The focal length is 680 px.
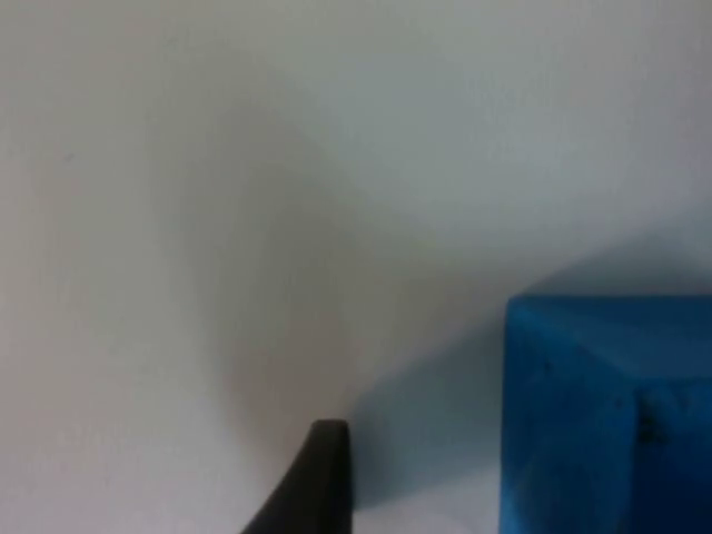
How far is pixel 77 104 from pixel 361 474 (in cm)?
7.8

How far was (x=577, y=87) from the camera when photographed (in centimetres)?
11.4

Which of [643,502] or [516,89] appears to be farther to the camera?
[516,89]

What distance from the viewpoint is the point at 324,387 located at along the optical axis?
0.118 m

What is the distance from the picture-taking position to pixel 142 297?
114 millimetres

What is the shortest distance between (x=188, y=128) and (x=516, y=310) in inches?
2.41

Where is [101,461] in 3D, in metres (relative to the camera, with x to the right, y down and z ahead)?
(-0.044, 0.031, 0.117)

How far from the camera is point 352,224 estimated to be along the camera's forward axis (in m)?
0.115

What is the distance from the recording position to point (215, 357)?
0.116 meters

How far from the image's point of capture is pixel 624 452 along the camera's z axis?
7.7 centimetres

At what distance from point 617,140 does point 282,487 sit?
7.8 centimetres

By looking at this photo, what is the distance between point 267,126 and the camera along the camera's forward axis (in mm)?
111

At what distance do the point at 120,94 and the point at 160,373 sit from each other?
4.6cm

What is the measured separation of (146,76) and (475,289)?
2.53 inches

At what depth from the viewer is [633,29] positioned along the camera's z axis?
114mm

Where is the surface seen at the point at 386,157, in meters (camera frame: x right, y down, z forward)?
(0.004, -0.020, 0.113)

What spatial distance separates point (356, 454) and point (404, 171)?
50mm

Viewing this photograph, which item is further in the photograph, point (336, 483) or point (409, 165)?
point (409, 165)

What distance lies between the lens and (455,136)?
11.4cm

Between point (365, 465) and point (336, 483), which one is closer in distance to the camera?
point (336, 483)

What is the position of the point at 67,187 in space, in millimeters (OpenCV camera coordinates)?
(-47, -15, 110)
